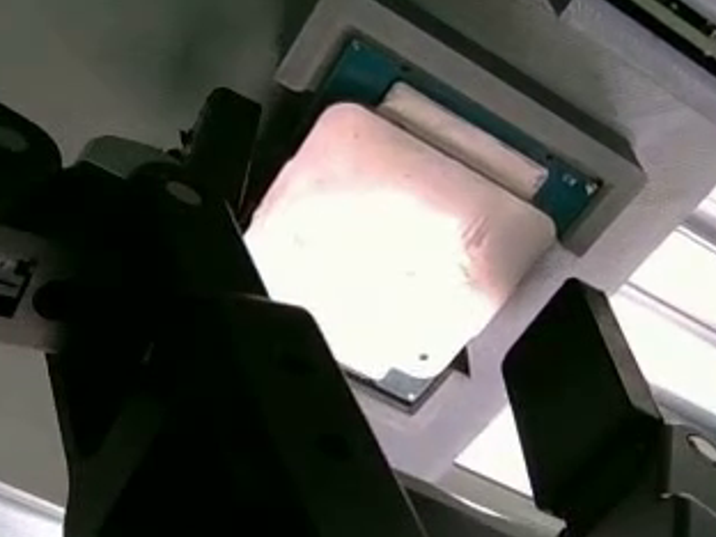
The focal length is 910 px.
Question: I'd like the distance from the camera to the spot at x=379, y=19.
Answer: Estimated at 0.130 meters.

Question: What distance separates the spot at x=609, y=191 from the camera?
Answer: Looks like 0.144 meters.

Question: The spot at x=632, y=414 is how far from the spot at x=395, y=228?
Answer: ~0.045 meters

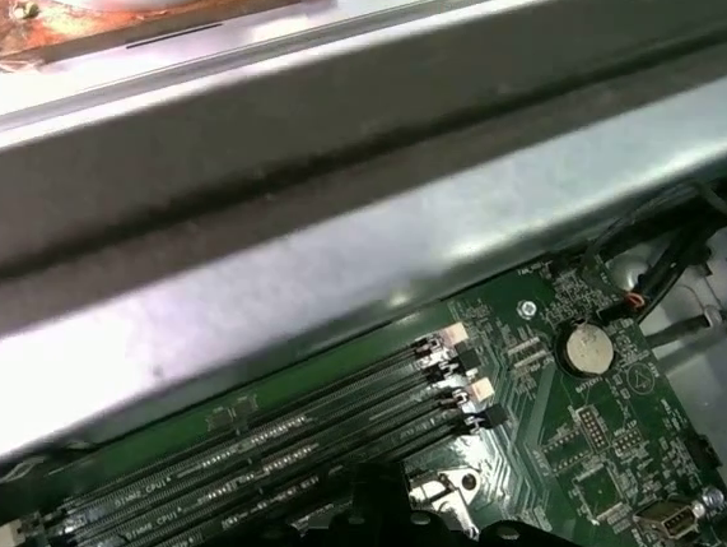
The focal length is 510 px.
Question: I'd like the distance from the camera to the spot at x=529, y=352.
Answer: Estimated at 0.199 meters.

Question: What distance separates the spot at x=261, y=291 from the camera?
Answer: Looks like 0.034 meters.

Question: The spot at x=683, y=319 is how far from the spot at x=83, y=33?
Answer: ~0.297 meters

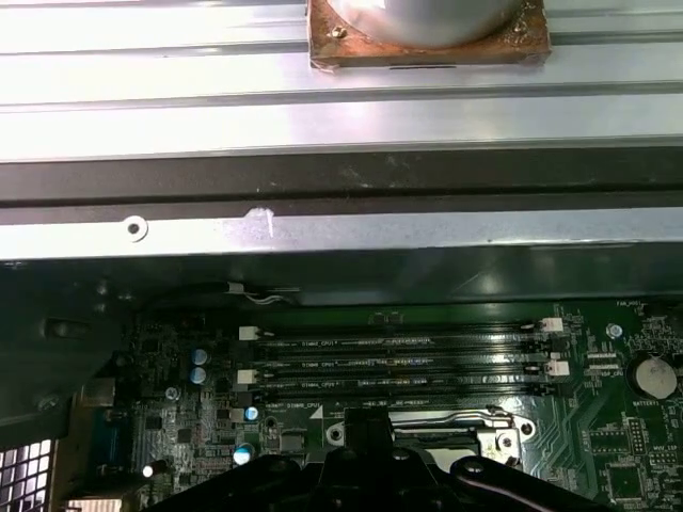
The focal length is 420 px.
Question: I'd like the distance from the camera to the spot at x=427, y=347.
Answer: Estimated at 0.218 meters.

Question: What distance separates the spot at x=633, y=66 from the camera?
Answer: Looks like 0.280 meters.

Question: The spot at x=427, y=347 is how far from the spot at x=127, y=68?
Answer: ~0.262 meters

